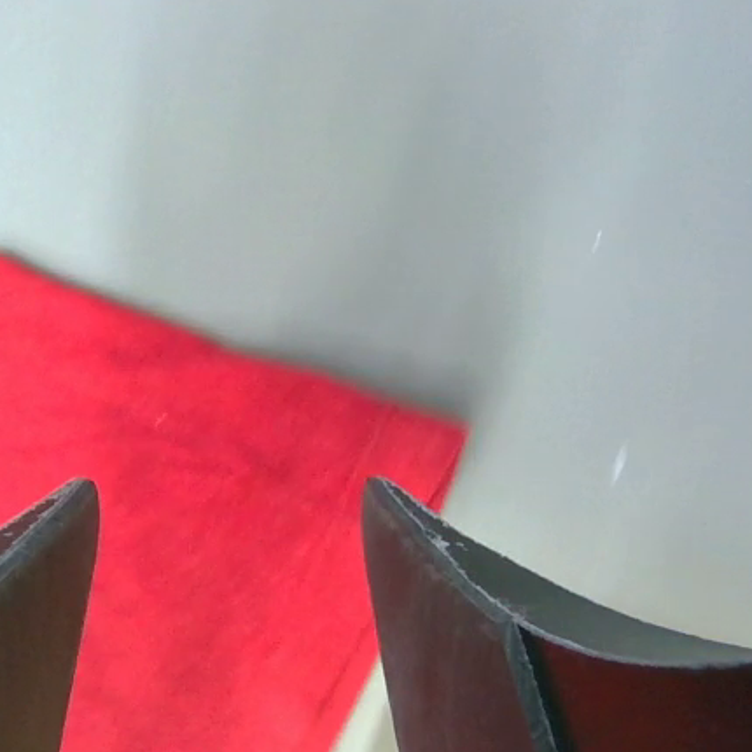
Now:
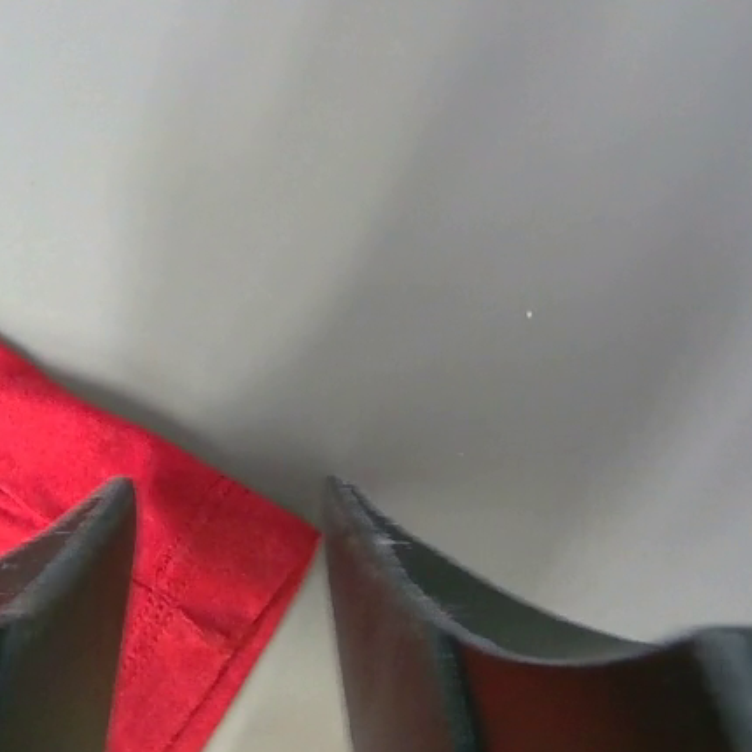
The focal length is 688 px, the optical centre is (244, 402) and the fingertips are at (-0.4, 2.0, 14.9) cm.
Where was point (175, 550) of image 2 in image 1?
[355, 465]
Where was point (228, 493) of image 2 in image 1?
[393, 412]
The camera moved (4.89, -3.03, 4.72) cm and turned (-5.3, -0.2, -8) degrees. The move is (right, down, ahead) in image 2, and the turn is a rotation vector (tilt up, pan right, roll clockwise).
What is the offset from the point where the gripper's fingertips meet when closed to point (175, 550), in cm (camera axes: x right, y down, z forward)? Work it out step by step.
In image 1: (355, 465)
Lens distortion: small
Corrected for the turn = (355, 465) rotated by (5.3, 0.2, 8) degrees = (351, 416)
Shift in x = 351 - 175 = 176 px
Pixels from centre = 351 - 244 = 107 px
Depth = (focal length * move right - pixels from centre * move ahead) / shift = (688 * 4.89 - 107 * 4.72) / 176 = (3364.32 - 505.04) / 176 = 2859.28 / 176 = 16.2 cm
Right of the camera = (x - centre x) * depth / focal length = (175 - 244) * 16.2 / 688 = -1.6 cm
Down from the camera = (y - centre y) * depth / focal length = (550 - 402) * 16.2 / 688 = 3.5 cm
Offset = (right, down, depth) - fingertips = (-1.6, 3.5, 16.2) - (-0.4, 2.0, 14.9) = (-1.2, 1.5, 1.3) cm
Would the fingertips close on that exact spot? no
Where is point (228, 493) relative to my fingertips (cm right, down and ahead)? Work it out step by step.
In image 1: (393, 412)
Lens distortion: small
Corrected for the turn = (393, 412) rotated by (5.3, 0.2, 8) degrees = (397, 369)
Shift in x = 397 - 228 = 169 px
Pixels from centre = 397 - 244 = 153 px
Depth = (focal length * move right - pixels from centre * move ahead) / shift = (688 * 4.89 - 153 * 4.72) / 169 = (3364.32 - 722.16) / 169 = 2642.16 / 169 = 15.6 cm
Right of the camera = (x - centre x) * depth / focal length = (228 - 244) * 15.6 / 688 = -0.4 cm
Down from the camera = (y - centre y) * depth / focal length = (493 - 402) * 15.6 / 688 = 2.1 cm
Offset = (right, down, depth) - fingertips = (-0.4, 2.1, 15.6) - (-0.4, 2.0, 14.9) = (0.0, 0.1, 0.7) cm
Would the fingertips close on that exact spot? yes
